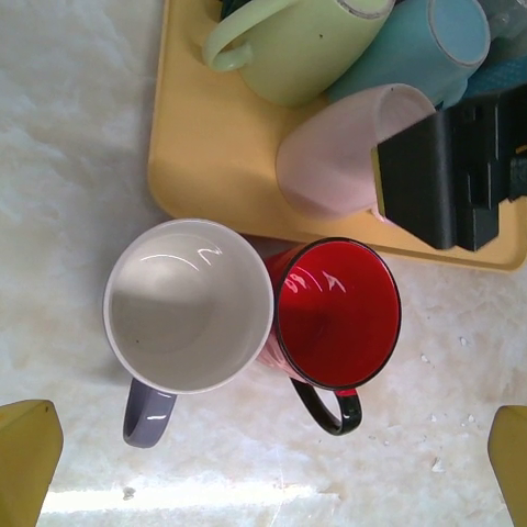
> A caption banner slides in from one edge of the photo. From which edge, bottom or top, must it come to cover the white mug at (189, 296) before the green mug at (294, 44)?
bottom
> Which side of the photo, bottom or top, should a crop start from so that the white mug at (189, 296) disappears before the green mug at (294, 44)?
bottom
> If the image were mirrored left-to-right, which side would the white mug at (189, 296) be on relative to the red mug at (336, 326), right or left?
right
